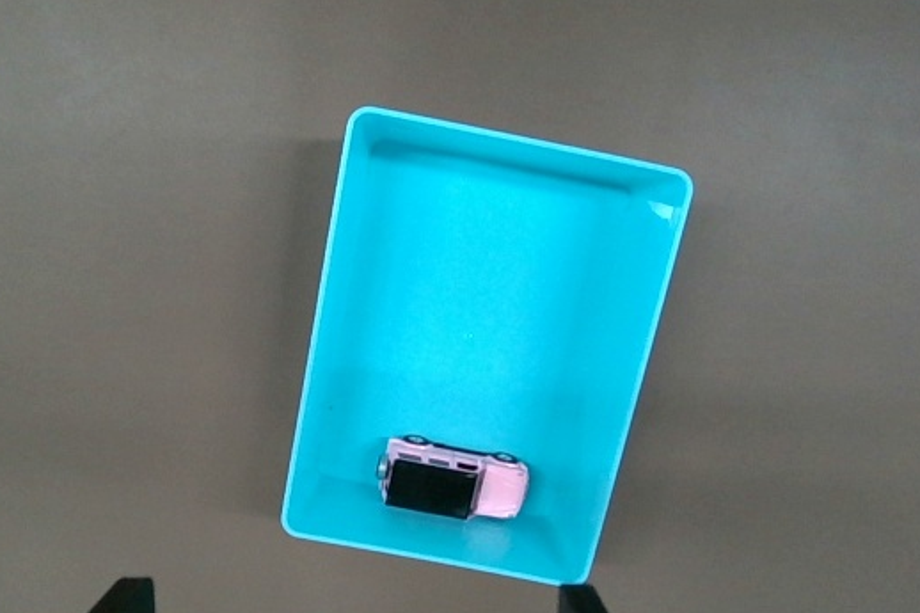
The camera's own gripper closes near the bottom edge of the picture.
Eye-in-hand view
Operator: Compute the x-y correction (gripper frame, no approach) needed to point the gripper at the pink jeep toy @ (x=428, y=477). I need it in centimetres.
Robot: 3.2 to the right / 9.3 down
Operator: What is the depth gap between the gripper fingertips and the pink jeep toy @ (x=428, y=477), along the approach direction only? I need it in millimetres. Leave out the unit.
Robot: 393
